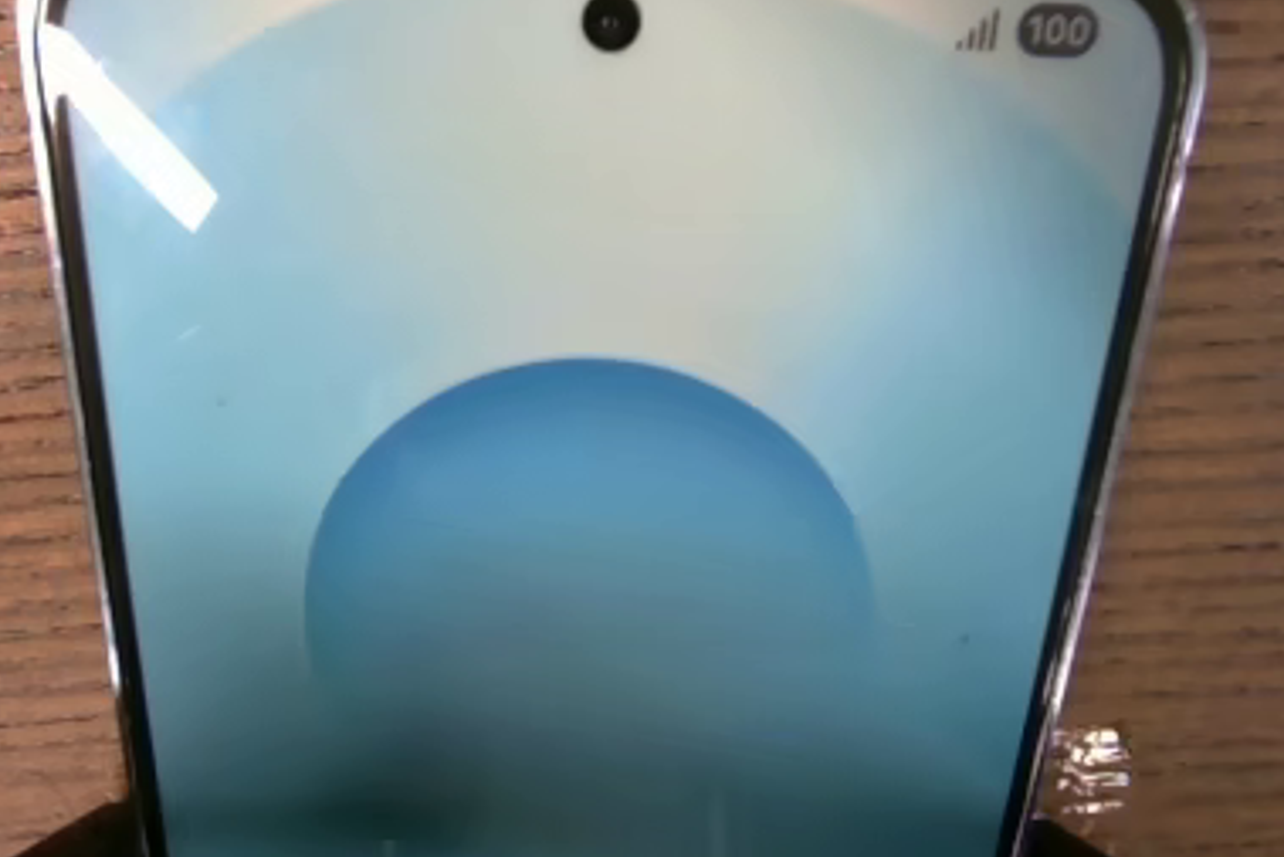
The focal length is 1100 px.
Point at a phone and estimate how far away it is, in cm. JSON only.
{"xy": [608, 232], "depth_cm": 6.9}
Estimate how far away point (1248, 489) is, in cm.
8.6
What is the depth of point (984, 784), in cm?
8.3
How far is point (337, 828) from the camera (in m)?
0.085
